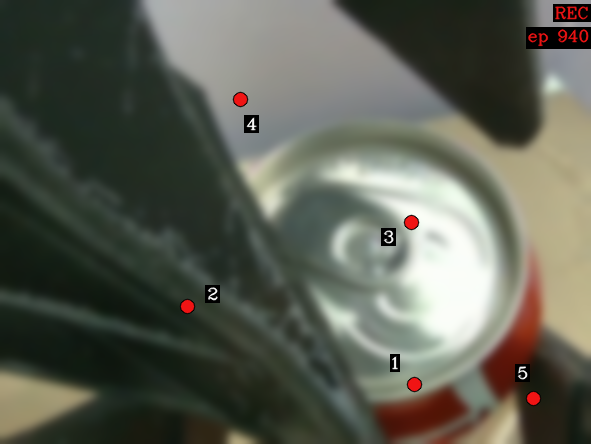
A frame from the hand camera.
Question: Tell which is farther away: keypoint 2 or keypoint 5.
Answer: keypoint 5

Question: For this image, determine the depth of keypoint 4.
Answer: approx. 0.652 m

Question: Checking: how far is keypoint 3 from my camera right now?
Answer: approx. 0.109 m

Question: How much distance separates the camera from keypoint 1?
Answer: approx. 0.096 m

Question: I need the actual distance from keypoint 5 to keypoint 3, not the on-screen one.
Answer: approx. 0.046 m

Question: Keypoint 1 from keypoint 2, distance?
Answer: approx. 0.047 m

